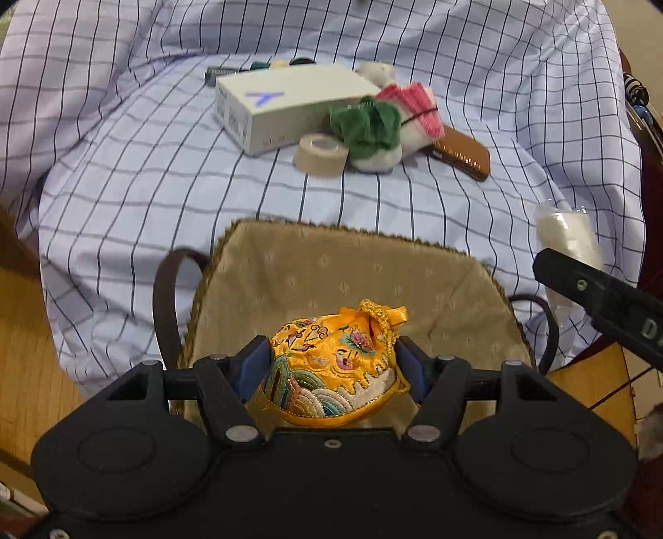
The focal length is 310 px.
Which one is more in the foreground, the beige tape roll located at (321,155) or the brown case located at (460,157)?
beige tape roll

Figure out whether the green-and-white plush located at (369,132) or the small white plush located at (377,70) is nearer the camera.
green-and-white plush

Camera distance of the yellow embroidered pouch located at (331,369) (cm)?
12.6

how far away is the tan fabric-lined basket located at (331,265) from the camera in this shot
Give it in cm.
26.3

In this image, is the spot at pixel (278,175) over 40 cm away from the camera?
nope

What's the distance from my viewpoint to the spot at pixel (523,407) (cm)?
6.1

